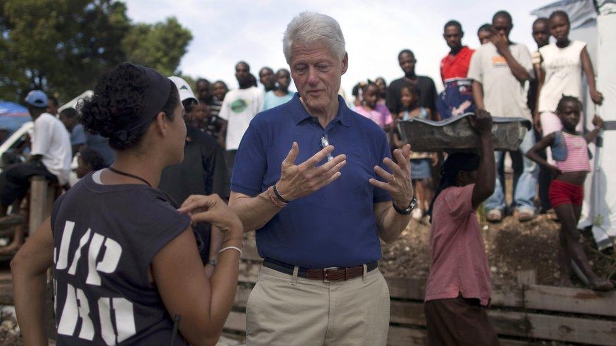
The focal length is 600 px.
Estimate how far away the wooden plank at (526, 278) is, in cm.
516.0
